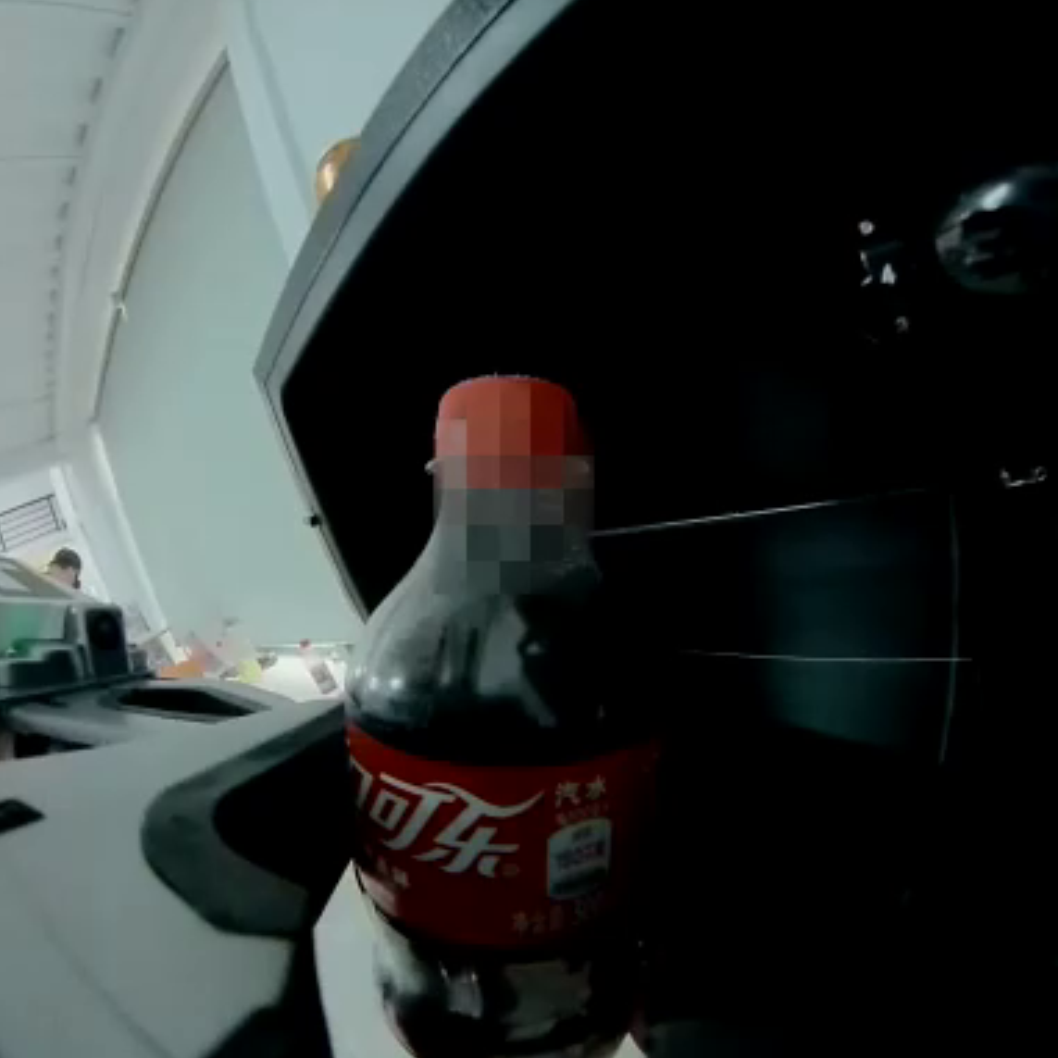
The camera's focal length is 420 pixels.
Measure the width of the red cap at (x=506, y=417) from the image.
0.015 metres

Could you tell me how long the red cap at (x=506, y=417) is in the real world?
0.026 metres

